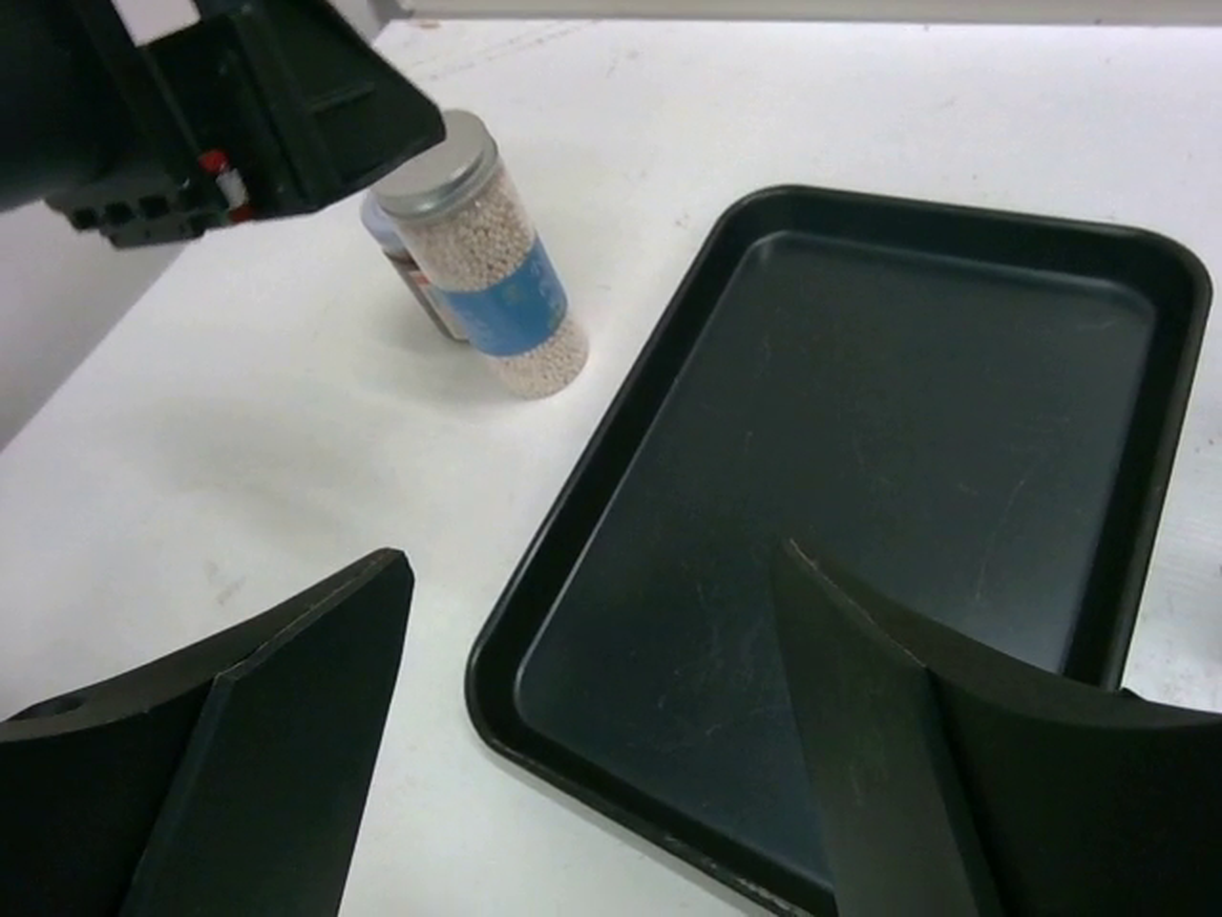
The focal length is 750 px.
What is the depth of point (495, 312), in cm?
37.4
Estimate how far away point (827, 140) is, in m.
0.476
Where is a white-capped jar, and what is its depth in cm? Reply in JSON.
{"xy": [451, 201], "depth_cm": 31.9}
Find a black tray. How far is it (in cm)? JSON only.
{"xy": [927, 392], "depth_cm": 36.7}
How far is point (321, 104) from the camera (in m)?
0.215
